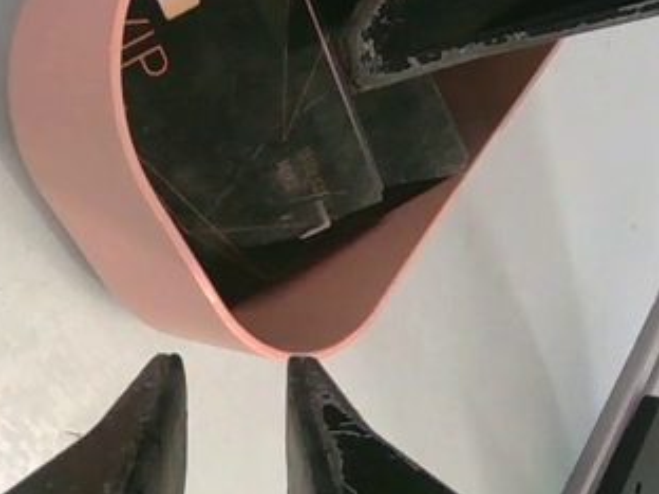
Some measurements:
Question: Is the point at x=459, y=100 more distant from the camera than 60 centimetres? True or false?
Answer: False.

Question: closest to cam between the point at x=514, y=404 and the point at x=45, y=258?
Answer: The point at x=45, y=258.

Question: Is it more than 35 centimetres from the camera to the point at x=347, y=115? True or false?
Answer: False.

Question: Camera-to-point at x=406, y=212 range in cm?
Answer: Roughly 23.1 centimetres.

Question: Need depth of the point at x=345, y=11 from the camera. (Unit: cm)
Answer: Roughly 21.2 centimetres.

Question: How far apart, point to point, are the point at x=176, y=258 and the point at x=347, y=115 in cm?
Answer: Roughly 7.2 centimetres.

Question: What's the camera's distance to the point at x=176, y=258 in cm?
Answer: Roughly 16.3 centimetres.

